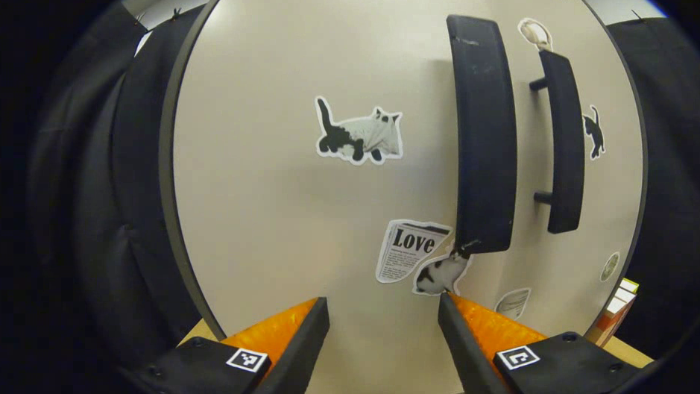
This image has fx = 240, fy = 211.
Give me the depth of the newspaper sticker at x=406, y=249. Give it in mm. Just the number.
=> 153
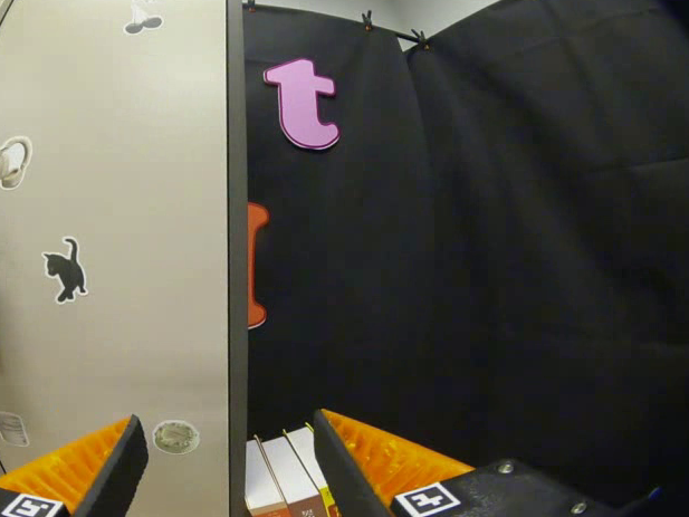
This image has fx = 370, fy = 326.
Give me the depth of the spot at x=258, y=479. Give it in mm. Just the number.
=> 364
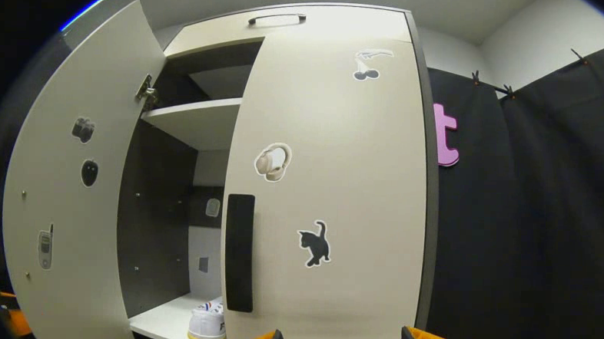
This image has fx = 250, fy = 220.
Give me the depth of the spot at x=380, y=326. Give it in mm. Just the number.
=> 226
